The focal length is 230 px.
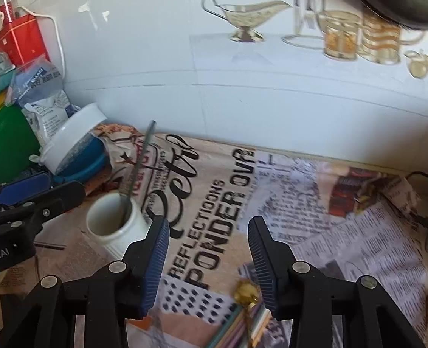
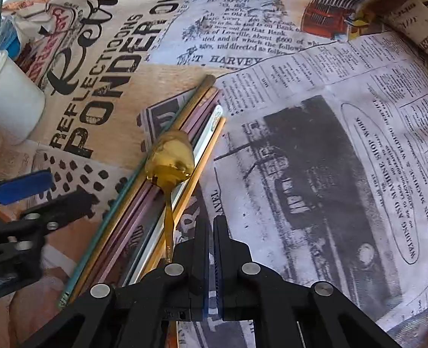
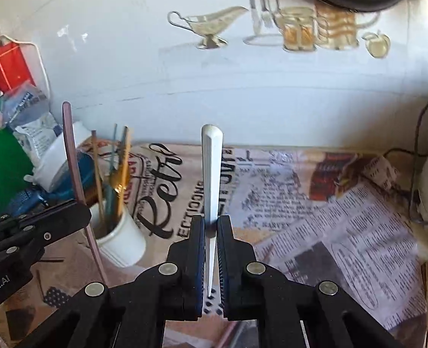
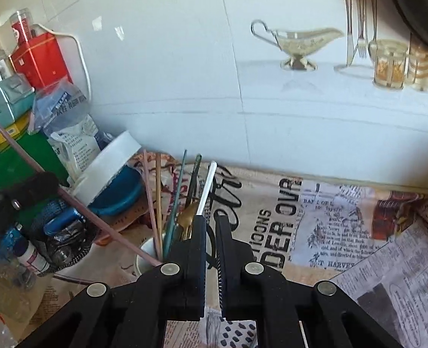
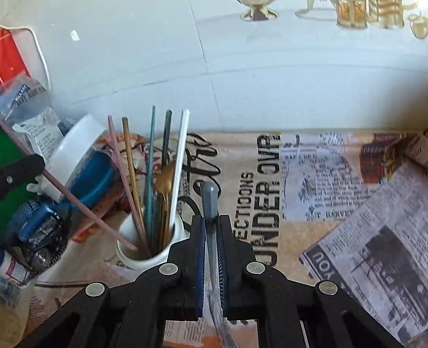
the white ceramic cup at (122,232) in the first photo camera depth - 0.296 meters
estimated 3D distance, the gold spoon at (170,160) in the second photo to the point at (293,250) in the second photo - 0.096 meters
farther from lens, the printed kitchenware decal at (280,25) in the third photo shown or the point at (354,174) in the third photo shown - the point at (354,174) in the third photo shown
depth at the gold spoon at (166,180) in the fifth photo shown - 0.265 meters
